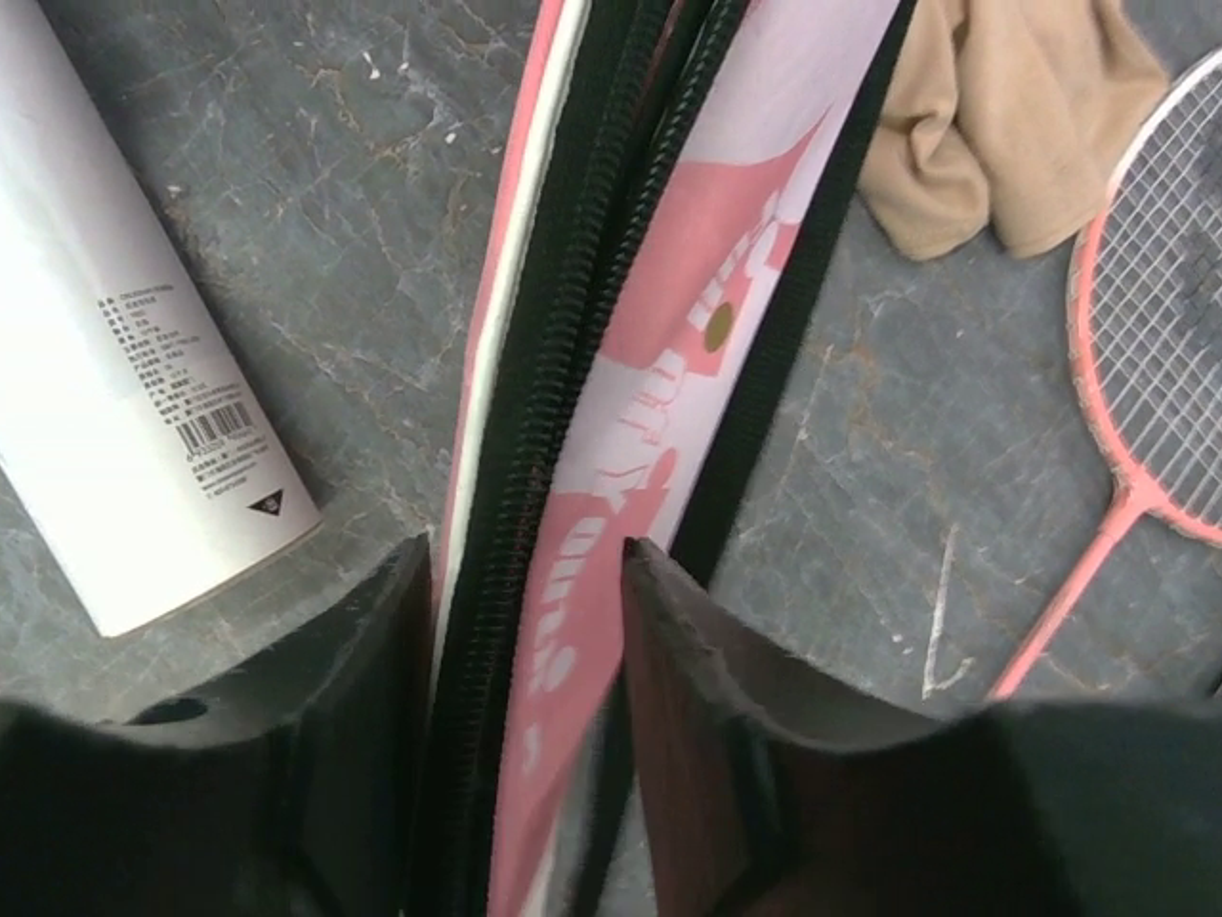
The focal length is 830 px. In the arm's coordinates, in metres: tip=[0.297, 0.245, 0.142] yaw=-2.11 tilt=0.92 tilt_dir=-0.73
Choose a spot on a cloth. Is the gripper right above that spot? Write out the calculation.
Cloth: at (1026, 90)
Where the gripper would land: (437, 514)
Error right in the image ≈ 0.198 m
Error up in the image ≈ 0.146 m
Image right, in the arm's axes = (cos(yaw), sin(yaw)) = (cos(-2.11), sin(-2.11)) = (-0.513, -0.858)
Image up, in the arm's axes = (-sin(yaw), cos(yaw)) = (0.858, -0.513)
Move = error right · image right + error up · image up = 0.198 · (-0.513, -0.858) + 0.146 · (0.858, -0.513) = (0.024, -0.245) m
Target = tip + move = (0.297, 0.245) + (0.024, -0.245) = (0.321, 0.000) m
Length of the move = √(0.024² + (-0.245)²) = 0.246 m
Lined up (within 0.02 m)? 0.246 ≥ 0.02, so no
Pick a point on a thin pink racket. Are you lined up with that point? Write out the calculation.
Thin pink racket: at (1211, 253)
Where the gripper would land: (437, 514)
Error right in the image ≈ 0.326 m
Error up in the image ≈ 0.106 m
Image right, in the arm's axes = (cos(yaw), sin(yaw)) = (cos(-2.11), sin(-2.11)) = (-0.513, -0.858)
Image up, in the arm's axes = (-sin(yaw), cos(yaw)) = (0.858, -0.513)
Move = error right · image right + error up · image up = 0.326 · (-0.513, -0.858) + 0.106 · (0.858, -0.513) = (-0.076, -0.334) m
Target = tip + move = (0.297, 0.245) + (-0.076, -0.334) = (0.221, -0.089) m
Length of the move = √((-0.076)² + (-0.334)²) = 0.343 m
Lined up (within 0.02 m)? 0.343 ≥ 0.02, so no
